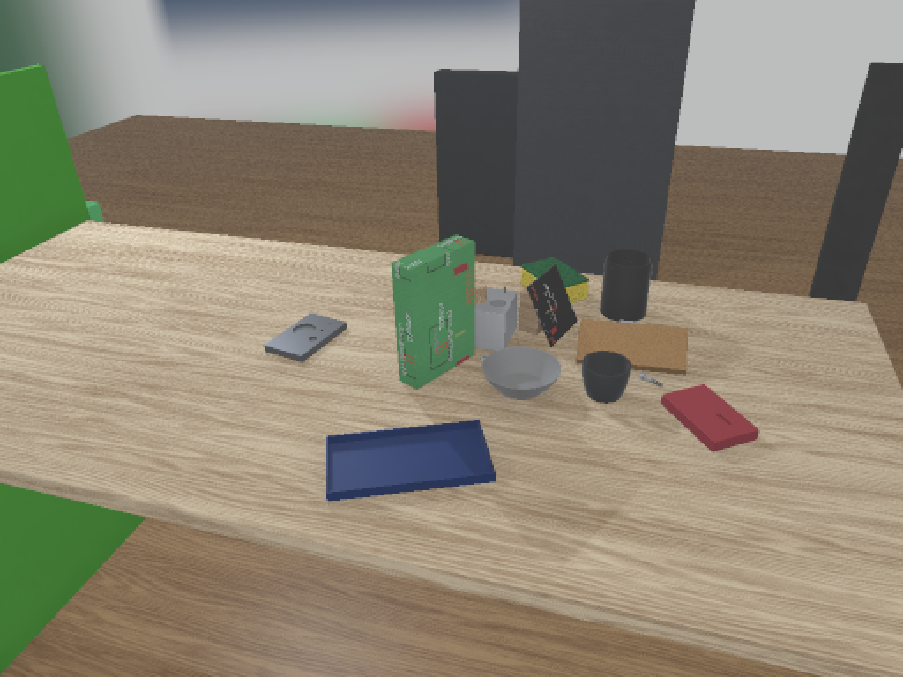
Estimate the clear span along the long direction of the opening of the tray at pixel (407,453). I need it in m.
0.200
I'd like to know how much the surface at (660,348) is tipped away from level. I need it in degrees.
27
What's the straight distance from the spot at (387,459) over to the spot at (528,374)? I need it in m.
0.271
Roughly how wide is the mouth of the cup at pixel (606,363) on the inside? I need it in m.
0.060
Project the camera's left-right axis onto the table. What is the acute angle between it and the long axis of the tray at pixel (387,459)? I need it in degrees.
8
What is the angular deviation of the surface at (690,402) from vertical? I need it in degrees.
90
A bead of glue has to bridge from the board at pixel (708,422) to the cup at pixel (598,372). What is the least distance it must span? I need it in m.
0.049
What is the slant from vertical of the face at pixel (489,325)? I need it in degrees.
0
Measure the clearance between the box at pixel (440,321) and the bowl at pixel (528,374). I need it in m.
0.052
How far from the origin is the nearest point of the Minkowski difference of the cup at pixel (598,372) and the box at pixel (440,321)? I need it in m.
0.179
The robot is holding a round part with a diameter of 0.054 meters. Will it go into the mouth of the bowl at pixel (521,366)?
yes
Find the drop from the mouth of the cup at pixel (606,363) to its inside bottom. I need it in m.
0.046
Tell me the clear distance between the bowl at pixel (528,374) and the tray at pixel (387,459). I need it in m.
0.060
